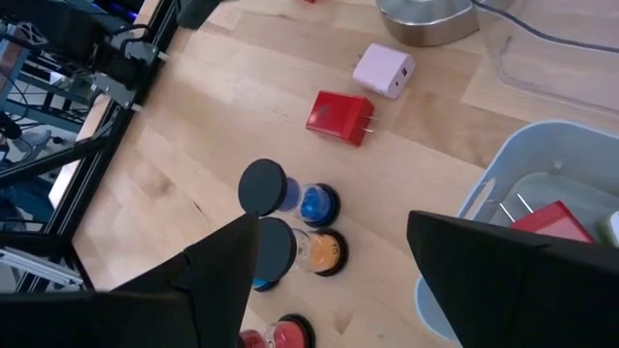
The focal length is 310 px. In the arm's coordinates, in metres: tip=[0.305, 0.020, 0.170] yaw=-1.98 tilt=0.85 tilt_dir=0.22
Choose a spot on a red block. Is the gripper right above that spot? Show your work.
Red block: at (342, 111)
Spot straight below the gripper: (446, 250)
Gap right in the image ≈ -0.075 m
Gap up in the image ≈ 0.134 m
Image right, in the arm's axes = (cos(yaw), sin(yaw)) = (cos(-1.98), sin(-1.98)) = (-0.398, -0.917)
Image up, in the arm's axes = (-sin(yaw), cos(yaw)) = (0.917, -0.398)
Move = gap right × image right + gap up × image up = -0.075 × (-0.398, -0.917) + 0.134 × (0.917, -0.398) = (0.153, 0.015) m
New position = tip + move = (0.305, 0.020) + (0.153, 0.015) = (0.458, 0.035) m
Length of the move = √(0.153² + 0.015²) = 0.154 m
Lined up (within 0.02 m)? 0.154 ≥ 0.02, so no
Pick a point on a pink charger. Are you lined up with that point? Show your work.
Pink charger: at (385, 67)
Spot straight below the gripper: (446, 250)
Gap right in the image ≈ -0.028 m
Gap up in the image ≈ 0.169 m
Image right, in the arm's axes = (cos(yaw), sin(yaw)) = (cos(-1.98), sin(-1.98)) = (-0.398, -0.917)
Image up, in the arm's axes = (-sin(yaw), cos(yaw)) = (0.917, -0.398)
Move = gap right × image right + gap up × image up = -0.028 × (-0.398, -0.917) + 0.169 × (0.917, -0.398) = (0.166, -0.042) m
New position = tip + move = (0.305, 0.020) + (0.166, -0.042) = (0.471, -0.022) m
Length of the move = √(0.166² + (-0.042)²) = 0.171 m
Lined up (within 0.02 m)? 0.171 ≥ 0.02, so no
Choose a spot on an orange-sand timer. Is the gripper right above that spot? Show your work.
Orange-sand timer: at (310, 249)
Spot straight below the gripper: (446, 250)
Gap right in the image ≈ -0.096 m
Gap up in the image ≈ 0.001 m
Image right, in the arm's axes = (cos(yaw), sin(yaw)) = (cos(-1.98), sin(-1.98)) = (-0.398, -0.917)
Image up, in the arm's axes = (-sin(yaw), cos(yaw)) = (0.917, -0.398)
Move = gap right × image right + gap up × image up = -0.096 × (-0.398, -0.917) + 0.001 × (0.917, -0.398) = (0.039, 0.088) m
New position = tip + move = (0.305, 0.020) + (0.039, 0.088) = (0.344, 0.108) m
Length of the move = √(0.039² + 0.088²) = 0.096 m
Lined up (within 0.02 m)? 0.096 ≥ 0.02, so no
